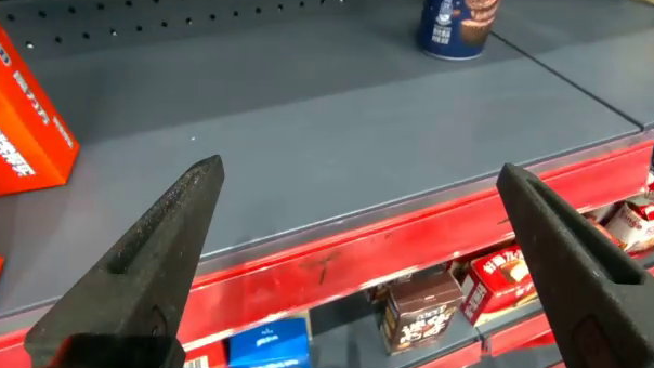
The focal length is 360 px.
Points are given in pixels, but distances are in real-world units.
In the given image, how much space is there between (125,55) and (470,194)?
336 mm

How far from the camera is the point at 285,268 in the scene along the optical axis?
19.0cm

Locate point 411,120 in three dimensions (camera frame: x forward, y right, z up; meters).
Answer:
(0.269, 0.065, 0.048)

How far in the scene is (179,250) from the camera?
92 mm

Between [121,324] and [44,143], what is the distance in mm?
197

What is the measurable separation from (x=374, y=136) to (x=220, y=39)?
214mm

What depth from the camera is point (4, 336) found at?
0.520 ft

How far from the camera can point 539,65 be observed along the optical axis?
0.33 meters

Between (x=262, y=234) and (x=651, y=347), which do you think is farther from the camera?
(x=262, y=234)

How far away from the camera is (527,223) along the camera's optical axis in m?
0.10

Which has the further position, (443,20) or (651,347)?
(443,20)

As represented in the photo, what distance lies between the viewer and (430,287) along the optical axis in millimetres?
461

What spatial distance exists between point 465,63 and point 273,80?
0.18 metres

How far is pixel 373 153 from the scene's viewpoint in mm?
243

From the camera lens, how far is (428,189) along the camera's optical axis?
218 millimetres

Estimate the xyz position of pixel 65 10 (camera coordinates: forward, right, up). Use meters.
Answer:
(0.348, -0.254, 0.169)
